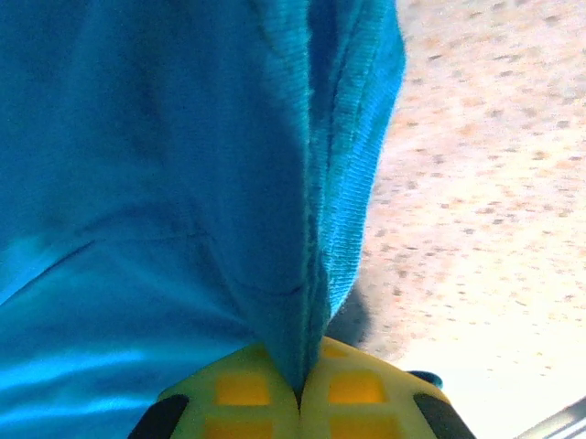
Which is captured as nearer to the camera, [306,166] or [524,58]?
[306,166]

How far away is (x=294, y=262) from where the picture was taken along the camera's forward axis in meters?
0.098

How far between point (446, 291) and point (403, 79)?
96 millimetres

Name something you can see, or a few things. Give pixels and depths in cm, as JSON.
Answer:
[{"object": "t-shirt", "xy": [165, 183], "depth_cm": 10.8}]

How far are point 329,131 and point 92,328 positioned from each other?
0.102 meters

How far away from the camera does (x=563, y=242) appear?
169mm

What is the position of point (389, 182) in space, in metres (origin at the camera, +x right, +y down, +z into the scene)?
(0.034, -0.015, 0.130)

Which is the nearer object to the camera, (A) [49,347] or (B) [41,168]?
(B) [41,168]

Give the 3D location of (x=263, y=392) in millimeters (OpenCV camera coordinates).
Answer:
(-6, 31, 66)

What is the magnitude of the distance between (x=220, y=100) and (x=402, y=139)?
2.56 inches

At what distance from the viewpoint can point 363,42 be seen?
0.320 ft

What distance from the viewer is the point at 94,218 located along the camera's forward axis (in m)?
0.108

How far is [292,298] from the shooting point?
0.097 m

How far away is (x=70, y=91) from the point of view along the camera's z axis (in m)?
0.091

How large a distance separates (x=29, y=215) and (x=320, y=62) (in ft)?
0.304

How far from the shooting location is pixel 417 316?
0.534 ft

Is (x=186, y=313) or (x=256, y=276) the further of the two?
(x=186, y=313)

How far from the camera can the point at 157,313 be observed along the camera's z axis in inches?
4.91
